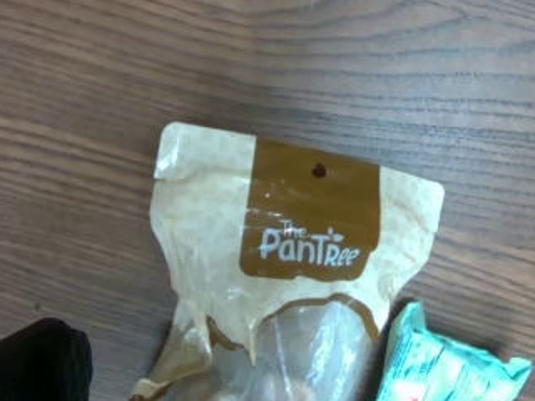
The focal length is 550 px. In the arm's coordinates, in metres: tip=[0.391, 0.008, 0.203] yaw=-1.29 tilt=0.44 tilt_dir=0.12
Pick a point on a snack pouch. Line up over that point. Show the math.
Snack pouch: pixel (295, 226)
Where the gripper would land: (312, 226)
Offset right in the image: about -0.008 m
Offset up in the image: about 0.000 m
Image right, in the arm's axes = (cos(yaw), sin(yaw)) = (cos(-1.29), sin(-1.29)) = (0.277, -0.961)
Image up, in the arm's axes = (-sin(yaw), cos(yaw)) = (0.961, 0.277)
Move = offset right * image right + offset up * image up = -0.008 * (0.277, -0.961) + 0.000 * (0.961, 0.277) = (-0.002, 0.008) m
New position = tip + move = (0.391, 0.008) + (-0.002, 0.008) = (0.389, 0.016) m
Length of the move = sqrt((-0.002)^2 + 0.008^2) = 0.008 m
Lined up before moving (within 0.02 m)? 0.008 < 0.02, so yes
